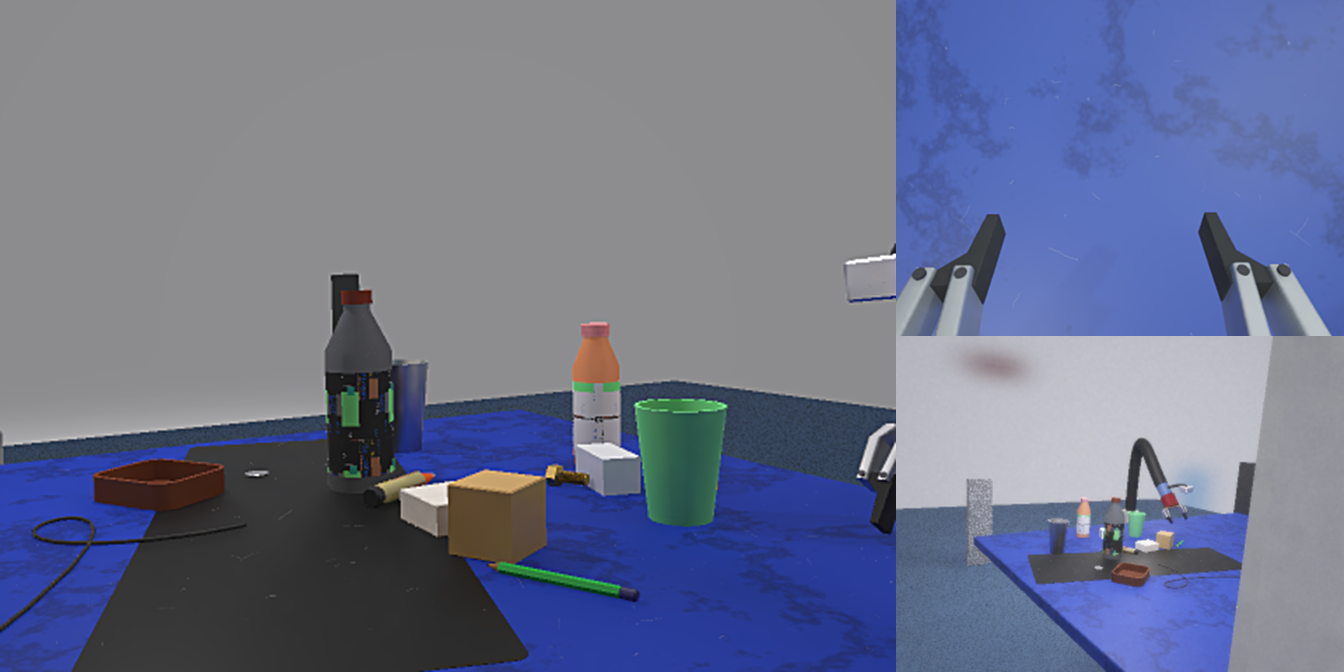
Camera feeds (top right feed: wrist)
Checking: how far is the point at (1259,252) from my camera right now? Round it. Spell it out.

eighteen centimetres

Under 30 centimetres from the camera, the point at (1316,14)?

yes

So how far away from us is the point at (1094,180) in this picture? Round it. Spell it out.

eighteen centimetres

